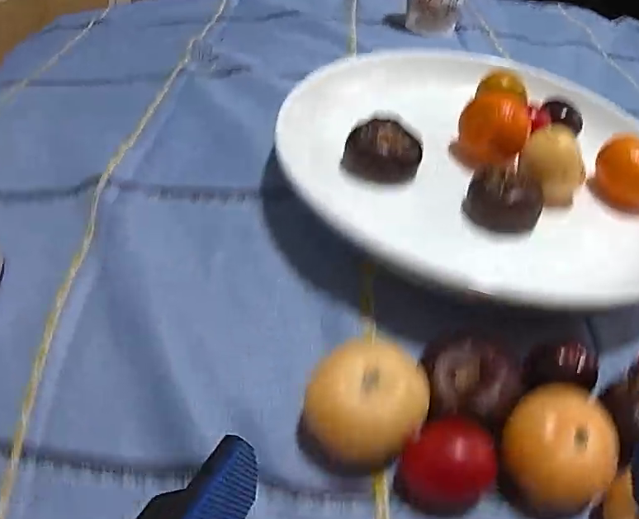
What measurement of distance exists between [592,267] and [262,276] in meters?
0.17

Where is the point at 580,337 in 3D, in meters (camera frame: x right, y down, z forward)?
(0.120, 0.036, 0.211)

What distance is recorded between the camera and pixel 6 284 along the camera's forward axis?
239 mm

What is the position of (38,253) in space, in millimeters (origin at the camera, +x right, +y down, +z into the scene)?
(-160, -7, 254)

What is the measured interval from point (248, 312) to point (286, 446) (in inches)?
2.63

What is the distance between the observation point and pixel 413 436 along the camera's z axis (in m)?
0.16

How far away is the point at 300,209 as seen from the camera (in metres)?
0.27

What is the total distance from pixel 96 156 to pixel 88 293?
12.3 centimetres

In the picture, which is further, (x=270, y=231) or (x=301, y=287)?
(x=270, y=231)

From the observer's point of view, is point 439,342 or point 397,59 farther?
point 397,59

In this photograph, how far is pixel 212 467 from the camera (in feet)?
0.34

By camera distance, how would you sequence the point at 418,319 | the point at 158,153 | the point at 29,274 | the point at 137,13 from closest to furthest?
the point at 418,319, the point at 29,274, the point at 158,153, the point at 137,13

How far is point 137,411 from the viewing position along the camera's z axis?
0.617 feet

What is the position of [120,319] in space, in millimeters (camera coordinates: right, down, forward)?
(-92, 25, 220)

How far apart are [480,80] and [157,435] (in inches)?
11.77

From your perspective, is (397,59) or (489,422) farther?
(397,59)

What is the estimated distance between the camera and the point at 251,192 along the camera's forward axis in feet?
0.94

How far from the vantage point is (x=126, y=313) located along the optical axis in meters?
0.22

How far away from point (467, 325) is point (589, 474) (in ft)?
0.30

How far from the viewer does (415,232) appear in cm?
24.8

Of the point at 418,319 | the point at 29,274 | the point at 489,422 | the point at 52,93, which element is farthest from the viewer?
the point at 52,93

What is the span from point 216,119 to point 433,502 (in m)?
0.28

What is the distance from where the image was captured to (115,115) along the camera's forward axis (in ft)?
1.17
